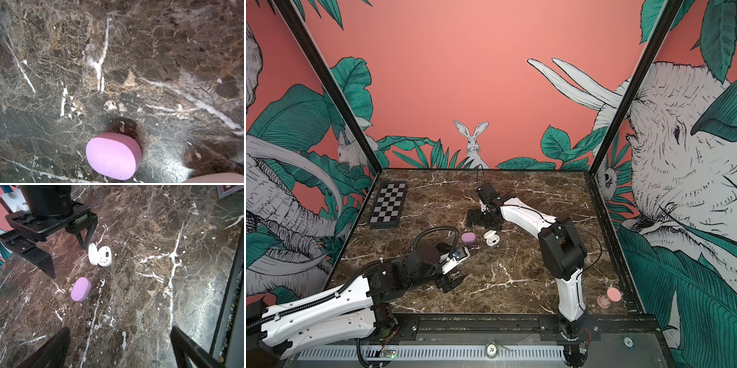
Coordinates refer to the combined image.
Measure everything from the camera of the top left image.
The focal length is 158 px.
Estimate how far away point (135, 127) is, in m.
0.170
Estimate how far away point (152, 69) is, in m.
0.150
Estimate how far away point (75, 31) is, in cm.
17.7
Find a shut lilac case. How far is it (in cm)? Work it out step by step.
Position in the image: (113, 159)
Edge pixels: (106, 176), (120, 133)
Span in pixels = √((120 − 106)² + (176 − 133)²) = 45 px
True span ≈ 4.4 cm
Distance = focal length × true span / span in pixels = 158 × 4.4 / 45 = 15.4 cm
